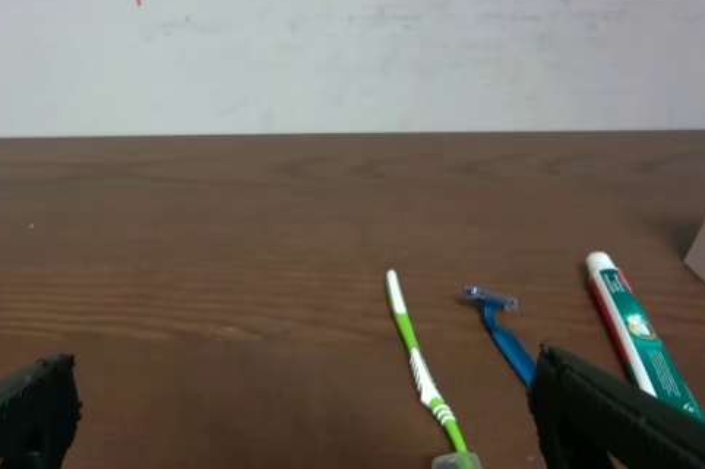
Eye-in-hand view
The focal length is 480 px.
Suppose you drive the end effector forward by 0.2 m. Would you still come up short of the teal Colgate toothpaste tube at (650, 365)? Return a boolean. false
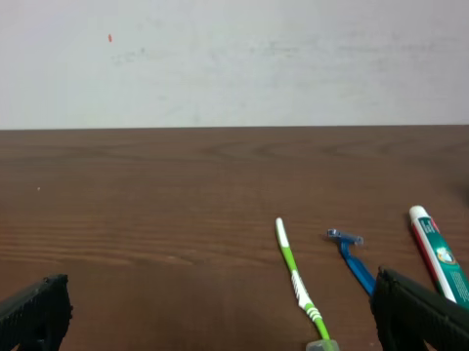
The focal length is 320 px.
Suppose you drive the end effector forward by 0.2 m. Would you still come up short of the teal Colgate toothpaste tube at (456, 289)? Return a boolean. false
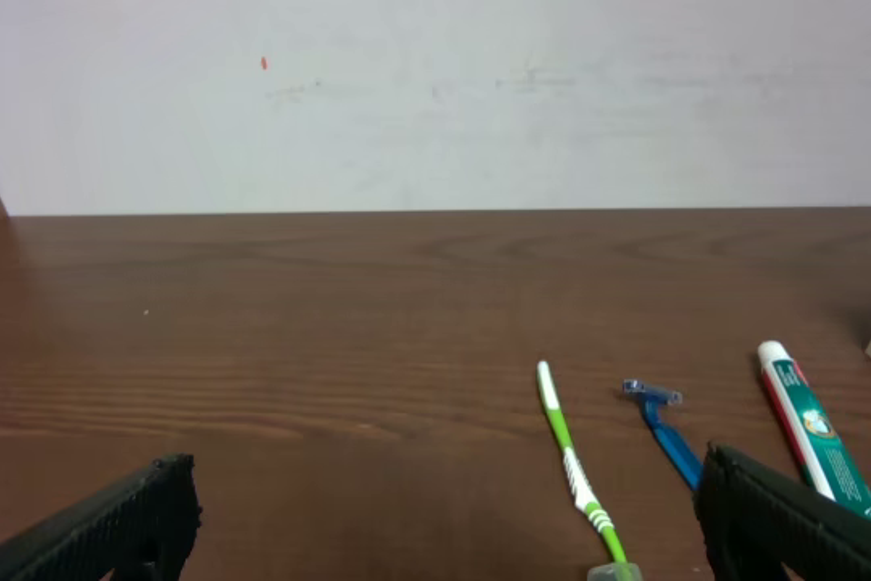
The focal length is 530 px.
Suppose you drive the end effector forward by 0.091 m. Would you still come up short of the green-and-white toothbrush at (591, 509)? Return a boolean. true
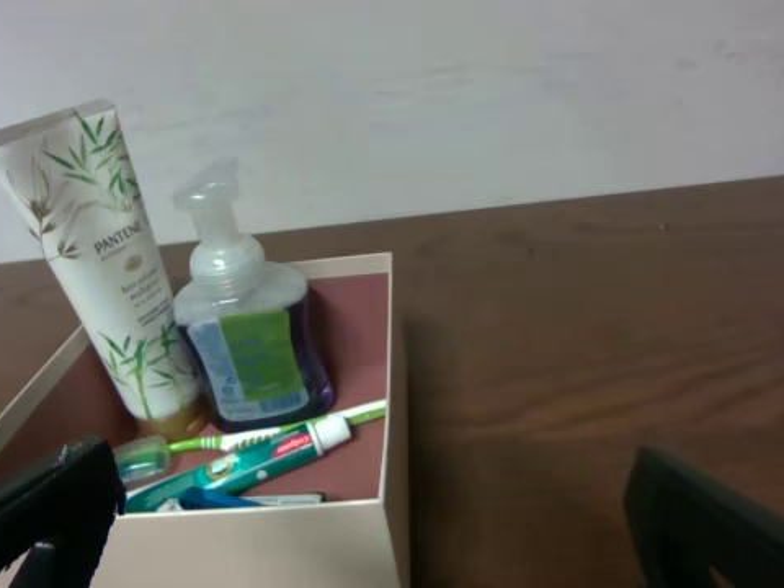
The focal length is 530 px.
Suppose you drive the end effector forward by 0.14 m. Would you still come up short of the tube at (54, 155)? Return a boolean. true
